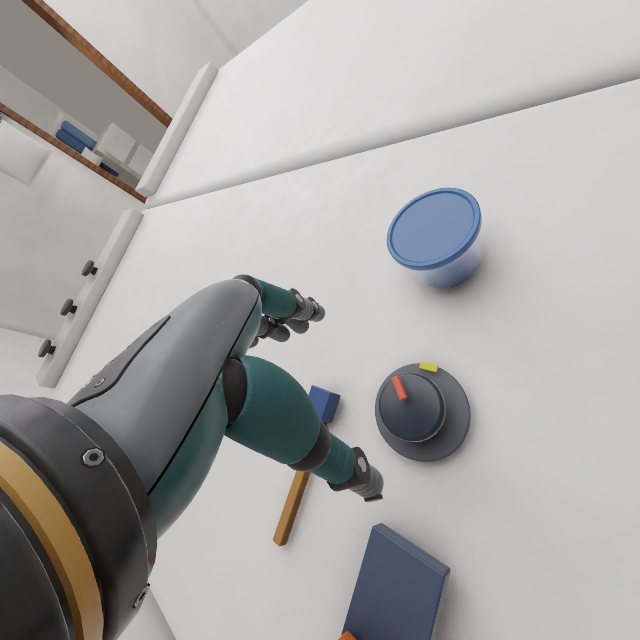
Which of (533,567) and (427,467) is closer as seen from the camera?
(533,567)

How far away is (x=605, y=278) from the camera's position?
0.278 m

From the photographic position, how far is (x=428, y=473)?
0.305 metres

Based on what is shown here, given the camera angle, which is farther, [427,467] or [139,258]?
[139,258]

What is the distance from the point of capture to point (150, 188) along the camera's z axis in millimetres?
1256

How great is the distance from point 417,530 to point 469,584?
0.176 ft

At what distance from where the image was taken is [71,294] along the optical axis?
2.605m

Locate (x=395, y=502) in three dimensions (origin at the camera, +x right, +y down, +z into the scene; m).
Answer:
(0.080, 0.194, 0.313)

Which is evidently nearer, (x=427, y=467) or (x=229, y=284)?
(x=229, y=284)

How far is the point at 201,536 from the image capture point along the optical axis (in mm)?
449

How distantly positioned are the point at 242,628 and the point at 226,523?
0.375ft

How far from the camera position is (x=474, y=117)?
45.4 centimetres

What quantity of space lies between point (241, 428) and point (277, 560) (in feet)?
1.240

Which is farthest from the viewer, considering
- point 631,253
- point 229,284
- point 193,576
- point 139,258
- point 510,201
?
point 139,258

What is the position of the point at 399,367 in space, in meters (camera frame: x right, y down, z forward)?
(0.098, 0.059, 0.364)

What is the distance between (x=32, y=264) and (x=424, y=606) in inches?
130.42

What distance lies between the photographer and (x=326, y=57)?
790 mm

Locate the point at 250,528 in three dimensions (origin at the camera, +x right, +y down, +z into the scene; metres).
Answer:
(-0.095, 0.286, 0.404)

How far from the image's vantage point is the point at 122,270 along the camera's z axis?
3.805 feet

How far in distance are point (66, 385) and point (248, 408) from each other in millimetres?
1324

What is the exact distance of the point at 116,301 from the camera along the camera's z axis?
3.505ft

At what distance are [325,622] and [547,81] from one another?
0.706 metres

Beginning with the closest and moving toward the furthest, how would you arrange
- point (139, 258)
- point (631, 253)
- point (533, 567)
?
point (533, 567), point (631, 253), point (139, 258)
